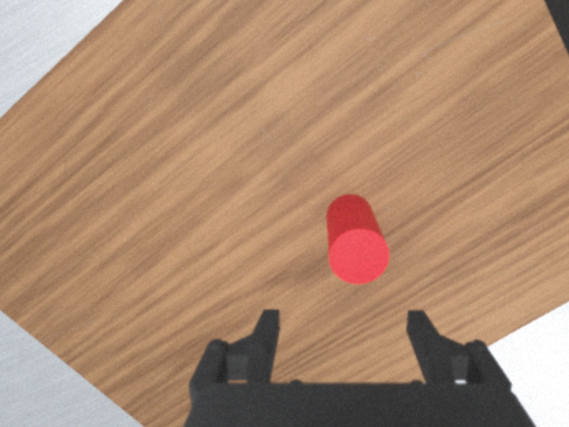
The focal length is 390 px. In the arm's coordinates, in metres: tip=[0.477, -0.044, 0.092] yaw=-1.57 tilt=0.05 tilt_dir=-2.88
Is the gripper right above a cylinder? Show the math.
Cylinder: at (354, 240)
Spot straight below the gripper: (337, 262)
Offset right in the picture: about 0.010 m
Offset up in the picture: about 0.014 m
Picture right, in the arm's axes = (cos(yaw), sin(yaw)) = (cos(-1.57), sin(-1.57)) = (0.001, -1.000)
Picture up, in the arm's axes = (-sin(yaw), cos(yaw)) = (1.000, 0.001)
Move = offset right * picture right + offset up * picture up = 0.010 * (0.001, -1.000) + 0.014 * (1.000, 0.001) = (0.014, -0.010) m
Goal = tip + move = (0.477, -0.044) + (0.014, -0.010) = (0.491, -0.054) m
Length of the move = sqrt(0.014^2 + (-0.010)^2) = 0.017 m
Lined up (within 0.02 m)? 0.017 < 0.02, so yes
